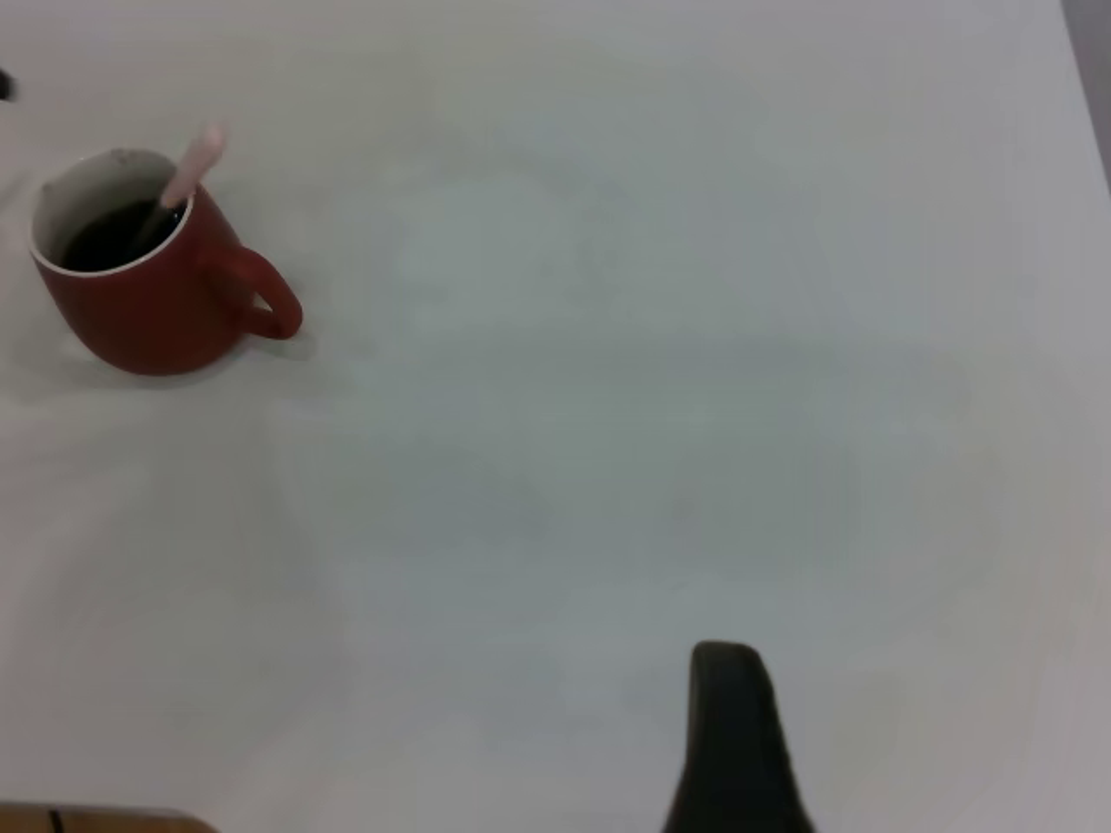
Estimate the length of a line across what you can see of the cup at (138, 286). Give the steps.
Actual size ~ 9.6 cm
Opposite edges: (80, 338), (220, 214)
Size in pixels = sqrt((220 - 80)**2 + (338 - 214)**2) = 187 px
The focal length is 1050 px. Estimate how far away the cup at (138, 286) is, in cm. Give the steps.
Depth = focal length * actual size / size in pixels = 1050 * 9.6 / 187 = 53.9 cm
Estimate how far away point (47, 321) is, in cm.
59.1
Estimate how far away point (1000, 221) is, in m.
0.612
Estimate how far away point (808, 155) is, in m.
0.638
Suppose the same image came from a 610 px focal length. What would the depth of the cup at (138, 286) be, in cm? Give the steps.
Depth = focal length * actual size / size in pixels = 610 * 9.6 / 187 = 31.3 cm
